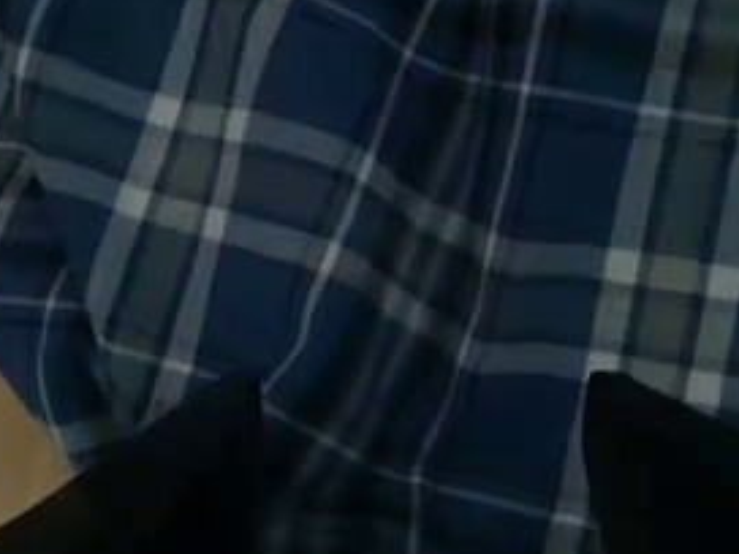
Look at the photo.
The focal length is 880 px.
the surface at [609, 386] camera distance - 10.2 centimeters
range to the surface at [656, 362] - 17.8 centimeters
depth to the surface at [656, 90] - 18.4 centimeters
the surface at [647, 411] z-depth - 9.3 centimeters
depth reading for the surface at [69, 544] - 6.4 centimeters
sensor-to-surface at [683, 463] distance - 8.2 centimeters
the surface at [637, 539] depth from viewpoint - 9.1 centimeters
